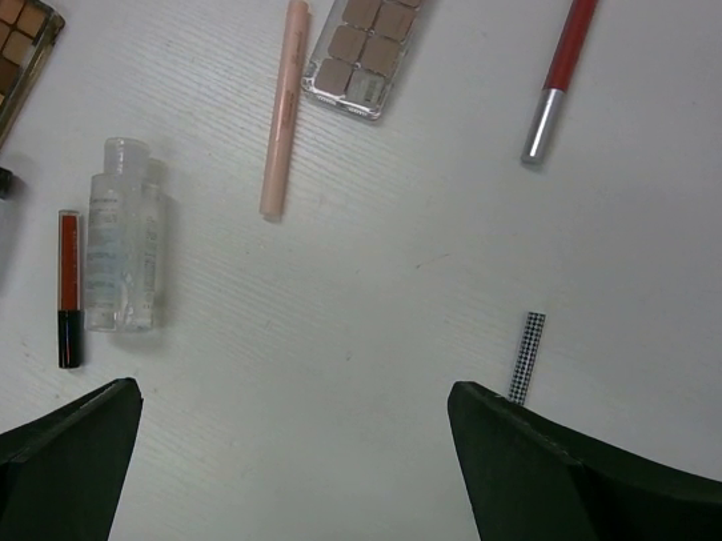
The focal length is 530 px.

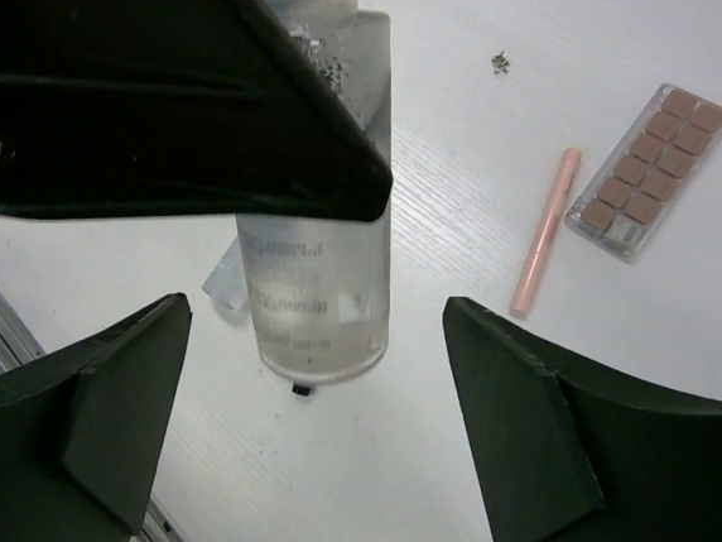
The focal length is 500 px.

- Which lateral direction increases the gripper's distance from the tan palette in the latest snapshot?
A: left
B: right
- A: left
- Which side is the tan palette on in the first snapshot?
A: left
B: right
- A: left
